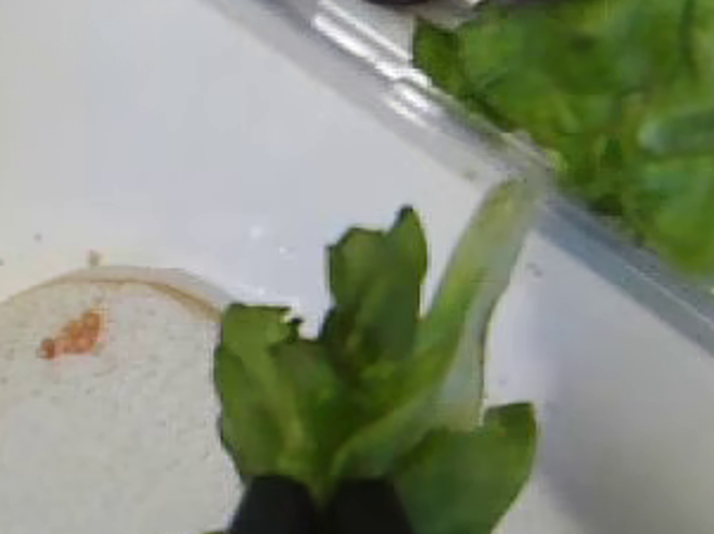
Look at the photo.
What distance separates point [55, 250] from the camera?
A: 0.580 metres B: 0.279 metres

B

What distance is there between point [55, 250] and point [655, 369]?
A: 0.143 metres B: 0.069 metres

A

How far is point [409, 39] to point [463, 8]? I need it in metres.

0.016 metres

